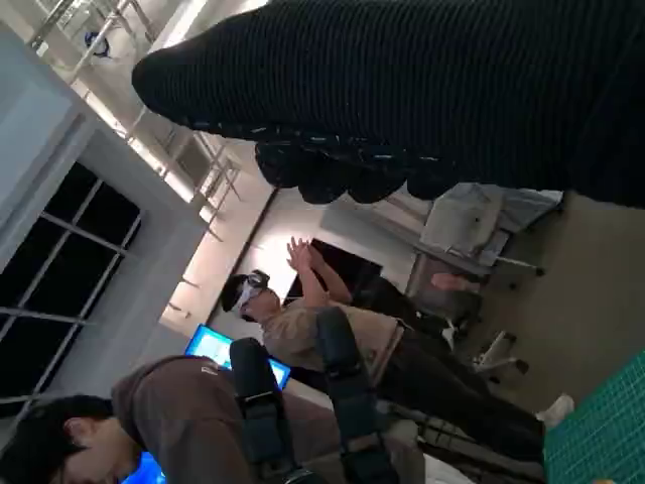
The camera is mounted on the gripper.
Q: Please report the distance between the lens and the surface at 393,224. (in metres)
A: 4.354 m, roughly.
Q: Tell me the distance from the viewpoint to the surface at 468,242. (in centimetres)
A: It's 320.5 cm away.
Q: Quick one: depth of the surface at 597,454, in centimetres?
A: About 40.7 cm from the camera.
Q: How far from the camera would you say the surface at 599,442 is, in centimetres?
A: Looks like 41.1 cm.
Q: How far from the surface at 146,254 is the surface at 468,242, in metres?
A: approx 2.648 m
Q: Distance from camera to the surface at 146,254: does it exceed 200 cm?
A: yep
